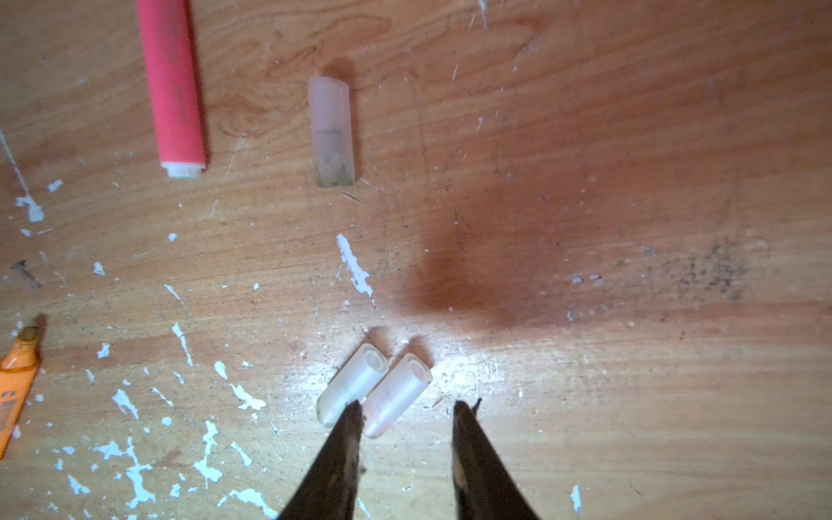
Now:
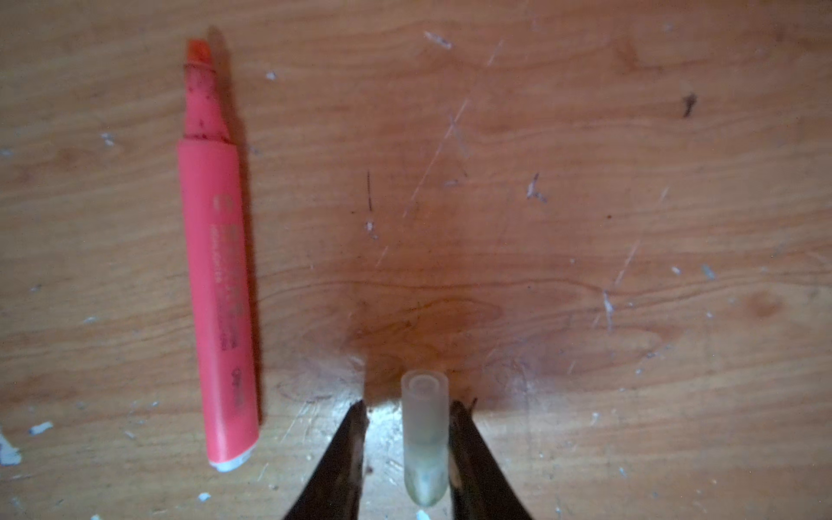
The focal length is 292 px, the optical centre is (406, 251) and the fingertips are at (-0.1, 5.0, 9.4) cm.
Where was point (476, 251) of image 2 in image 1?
out of view
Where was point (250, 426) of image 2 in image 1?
[194, 144]
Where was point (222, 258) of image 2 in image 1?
out of view
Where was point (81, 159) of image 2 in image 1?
out of view
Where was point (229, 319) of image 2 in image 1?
[168, 39]
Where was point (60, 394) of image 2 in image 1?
[65, 153]
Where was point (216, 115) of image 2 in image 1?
out of view
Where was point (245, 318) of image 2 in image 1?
[183, 42]
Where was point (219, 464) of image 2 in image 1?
[168, 164]
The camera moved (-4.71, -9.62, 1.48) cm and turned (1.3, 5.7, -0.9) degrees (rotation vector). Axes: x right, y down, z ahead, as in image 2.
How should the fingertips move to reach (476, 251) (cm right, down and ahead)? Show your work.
In image 1: out of view, so can't triangulate
Depth: about 9.3 cm
Right of the camera = (x - centre x) * depth / focal length = (476 - 406) * 9.3 / 292 = 2.2 cm
Down from the camera = (y - centre y) * depth / focal length = (251 - 251) * 9.3 / 292 = 0.0 cm
Offset = (right, down, depth) - fingertips = (2.2, 0.0, 9.3) - (-0.1, 5.0, 9.4) = (2.3, -5.0, -0.1) cm
Is that point where the fingertips would close? no
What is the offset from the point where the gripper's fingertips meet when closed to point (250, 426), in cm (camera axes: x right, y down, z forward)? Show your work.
In image 1: (194, 144)
Lens distortion: small
Without the rotation = (194, 144) rotated by (-1.3, -5.7, 0.9) degrees = (150, 139)
Shift in y = 139 - 426 = -287 px
Pixels from centre = 139 - 251 = -112 px
Depth = (focal length * move down - pixels from centre * move ahead) / shift = (292 * (-9.62) - (-112) * 1.48) / (-287) = (-2809.04 - (-165.76)) / (-287) = -2643.28 / (-287) = 9.2 cm
Right of the camera: about -4.9 cm
Down from the camera: about 5.2 cm
Offset = (right, down, depth) - fingertips = (-4.9, 5.2, 9.2) - (-0.1, 5.0, 9.4) = (-4.8, 0.2, -0.2) cm
Is that point where the fingertips would close? maybe
